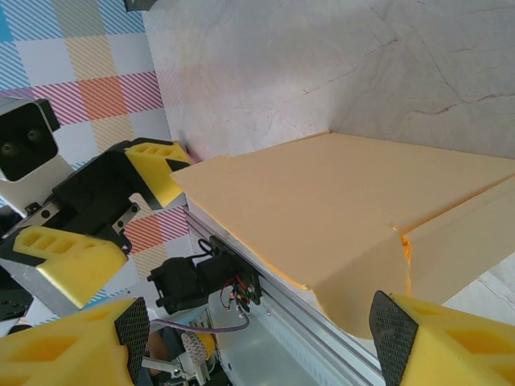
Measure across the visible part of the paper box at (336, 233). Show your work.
True size ≈ 13.7 cm
Edge pixels: (210, 215), (504, 258)
Size in pixels = √((504 - 210)² + (258 - 215)²) = 297 px
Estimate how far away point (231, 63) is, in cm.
38.8
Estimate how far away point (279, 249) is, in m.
0.112
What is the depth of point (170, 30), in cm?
54.6
